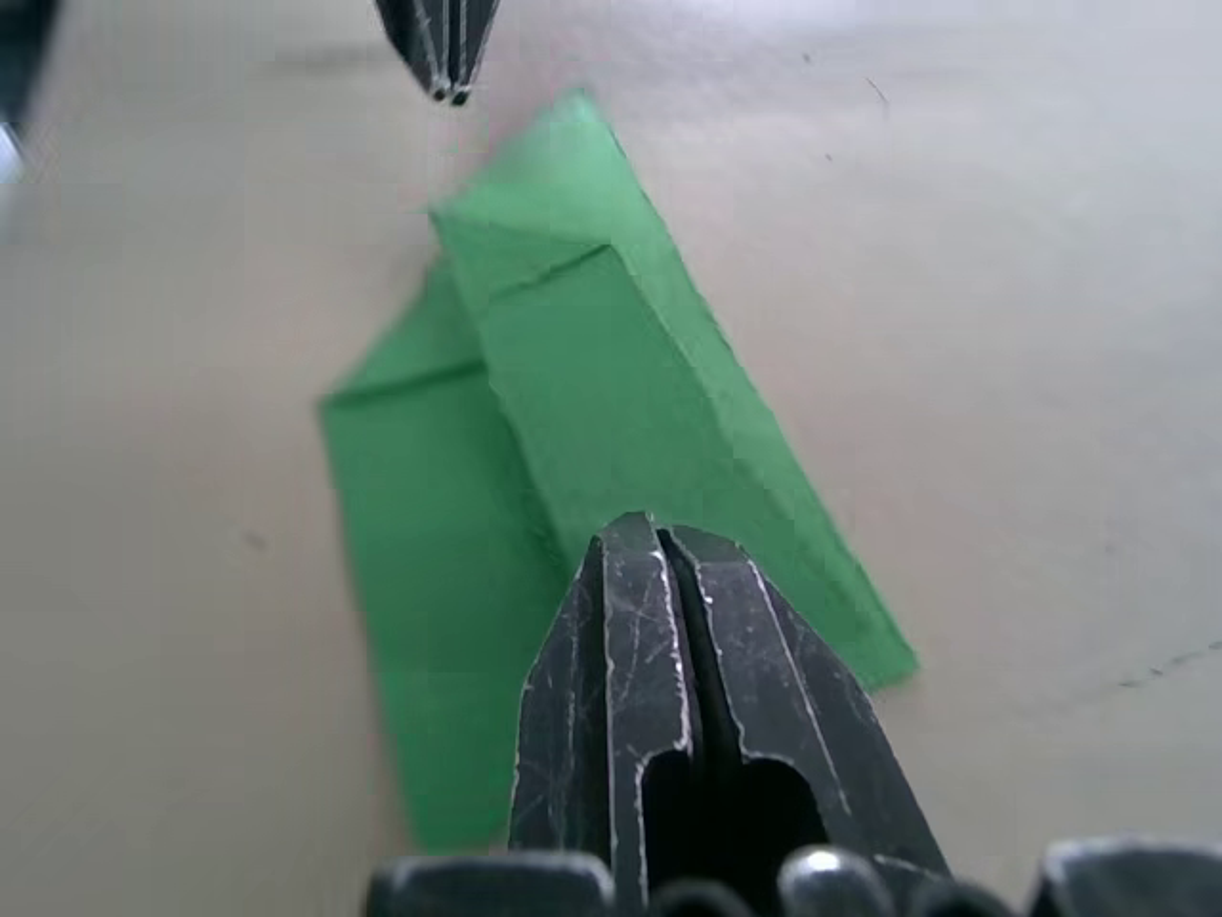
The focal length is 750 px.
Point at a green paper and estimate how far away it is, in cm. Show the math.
Pixel: (558, 390)
Opposite edges: (361, 602), (748, 379)
Size in the image = √((748 - 361)² + (602 - 379)²) = 447 px
Real size ≈ 7.2 cm
Distance from the camera = focal length · real size / size in the image = 750 · 7.2 / 447 = 12.1 cm
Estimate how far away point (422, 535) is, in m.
0.110
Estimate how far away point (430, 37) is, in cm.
12.5
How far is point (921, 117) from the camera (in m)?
0.186
